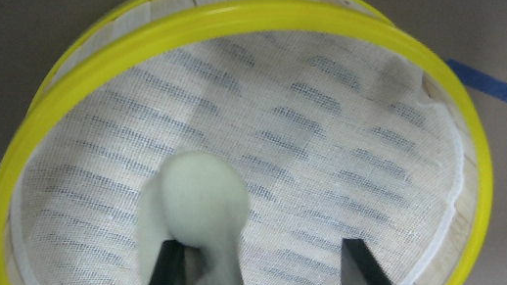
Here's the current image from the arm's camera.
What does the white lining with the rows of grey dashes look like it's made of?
Woven cloth

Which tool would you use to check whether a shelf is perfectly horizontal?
A spirit level

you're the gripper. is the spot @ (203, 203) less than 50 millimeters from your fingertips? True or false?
true

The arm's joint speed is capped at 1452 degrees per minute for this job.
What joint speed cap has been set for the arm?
1452 degrees per minute

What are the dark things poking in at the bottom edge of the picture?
They look like the tips of the gripper's jaws.

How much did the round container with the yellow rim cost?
The photo can't tell me its price.

